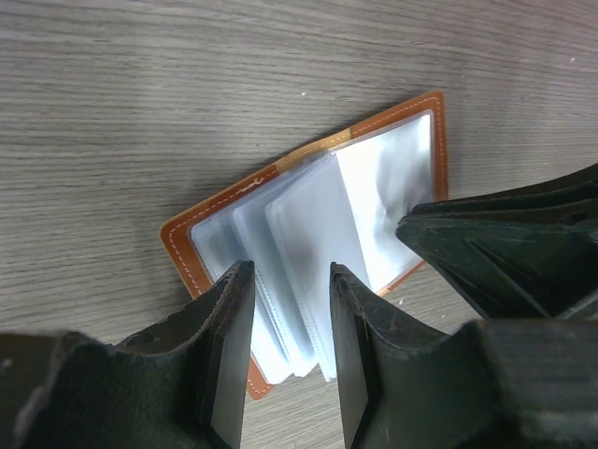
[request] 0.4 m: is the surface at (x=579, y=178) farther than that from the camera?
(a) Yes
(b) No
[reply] b
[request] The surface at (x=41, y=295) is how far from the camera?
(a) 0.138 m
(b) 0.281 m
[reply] a
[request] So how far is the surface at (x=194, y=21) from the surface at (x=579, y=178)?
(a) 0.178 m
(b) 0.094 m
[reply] a
